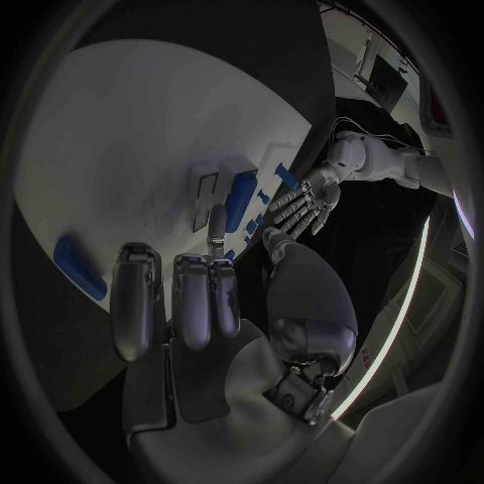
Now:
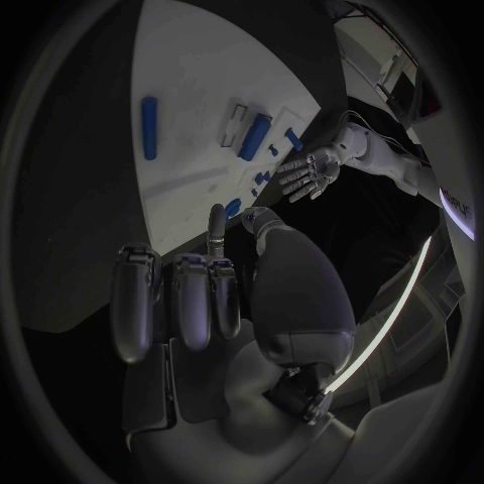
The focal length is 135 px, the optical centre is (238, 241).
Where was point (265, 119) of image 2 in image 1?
[247, 176]
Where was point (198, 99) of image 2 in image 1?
[134, 195]
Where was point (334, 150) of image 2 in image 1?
[331, 169]
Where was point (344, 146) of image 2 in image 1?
[343, 164]
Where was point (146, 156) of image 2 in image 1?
[95, 294]
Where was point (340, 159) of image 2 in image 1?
[338, 177]
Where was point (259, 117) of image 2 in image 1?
[239, 178]
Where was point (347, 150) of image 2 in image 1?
[346, 167]
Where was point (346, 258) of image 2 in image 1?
[351, 266]
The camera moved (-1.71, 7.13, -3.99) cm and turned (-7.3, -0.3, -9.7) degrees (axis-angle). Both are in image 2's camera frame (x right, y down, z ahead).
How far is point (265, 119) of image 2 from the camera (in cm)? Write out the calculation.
Match in image 1: (247, 176)
Lens distortion: too large to triangulate
Depth by eye ~ 15.2 cm
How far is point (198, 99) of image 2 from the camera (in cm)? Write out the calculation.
Match in image 1: (134, 195)
Lens distortion: too large to triangulate
Depth by eye ~ 10.1 cm
